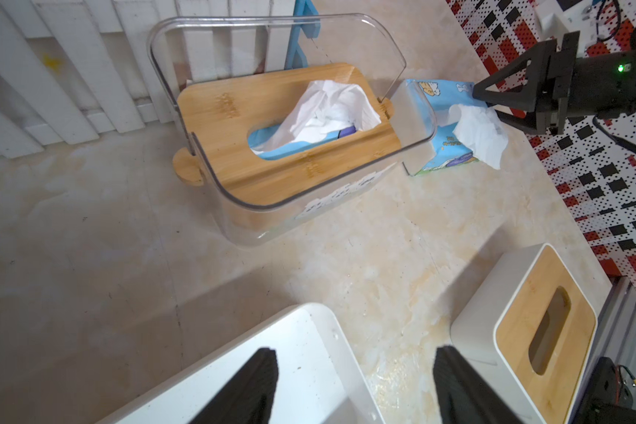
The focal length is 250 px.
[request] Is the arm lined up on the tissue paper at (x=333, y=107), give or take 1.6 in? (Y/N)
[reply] N
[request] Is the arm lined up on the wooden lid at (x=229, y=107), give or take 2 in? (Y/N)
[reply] N
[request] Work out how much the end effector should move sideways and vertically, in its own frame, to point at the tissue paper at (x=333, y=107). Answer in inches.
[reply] 0.6 in to the left; 2.9 in up
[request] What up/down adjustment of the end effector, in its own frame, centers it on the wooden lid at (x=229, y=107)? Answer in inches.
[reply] 2.9 in up
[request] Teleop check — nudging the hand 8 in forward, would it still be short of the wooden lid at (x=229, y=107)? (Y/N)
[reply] N
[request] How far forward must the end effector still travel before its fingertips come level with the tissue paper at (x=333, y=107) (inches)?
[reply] 5.9 in
